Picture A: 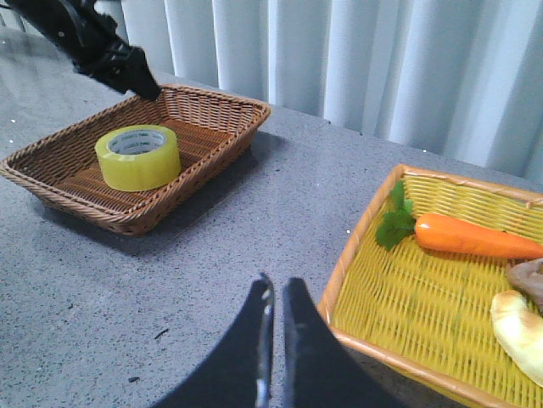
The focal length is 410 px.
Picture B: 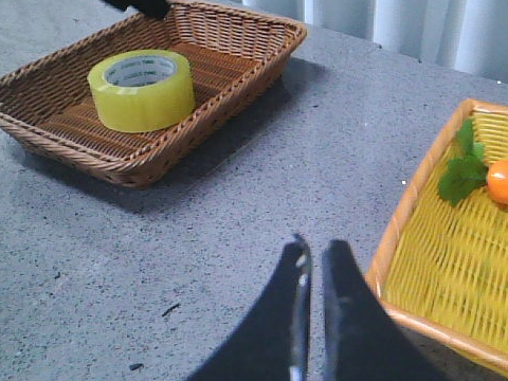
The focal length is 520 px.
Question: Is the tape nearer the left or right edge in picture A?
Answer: left

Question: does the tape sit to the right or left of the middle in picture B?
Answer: left

